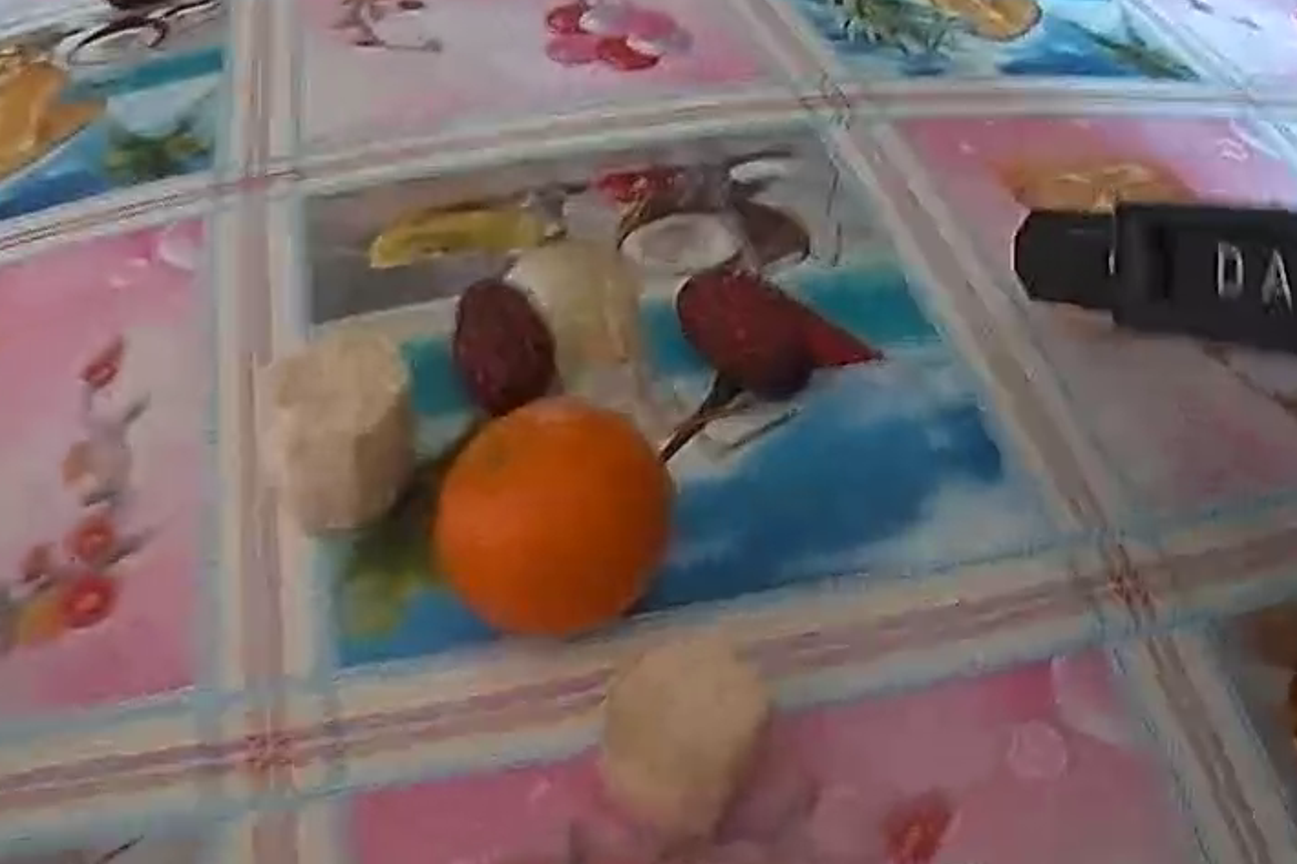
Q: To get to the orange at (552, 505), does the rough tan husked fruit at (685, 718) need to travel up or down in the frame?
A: Up
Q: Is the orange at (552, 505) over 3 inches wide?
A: No
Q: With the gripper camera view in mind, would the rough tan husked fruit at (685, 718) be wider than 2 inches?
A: No
